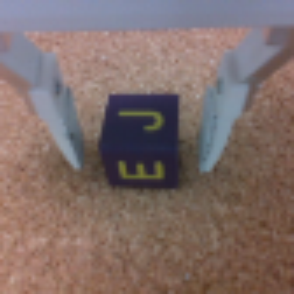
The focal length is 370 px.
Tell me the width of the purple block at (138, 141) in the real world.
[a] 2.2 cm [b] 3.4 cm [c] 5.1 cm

b

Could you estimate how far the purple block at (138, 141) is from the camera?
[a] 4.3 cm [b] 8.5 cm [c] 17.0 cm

c

